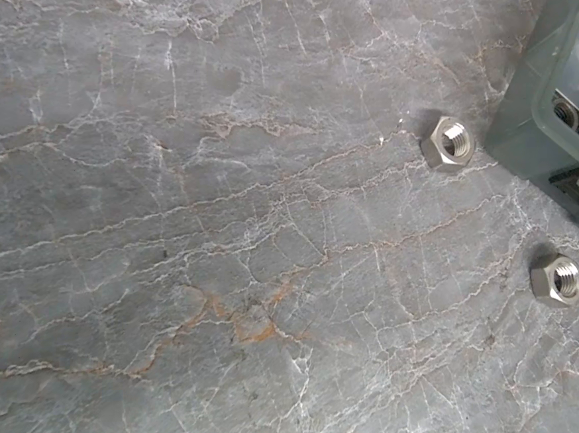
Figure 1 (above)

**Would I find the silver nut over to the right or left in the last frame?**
right

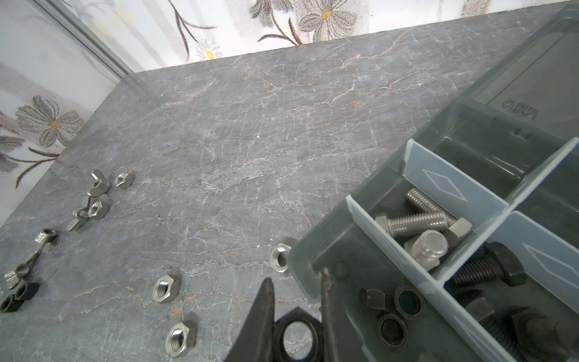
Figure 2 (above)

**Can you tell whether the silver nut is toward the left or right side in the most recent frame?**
left

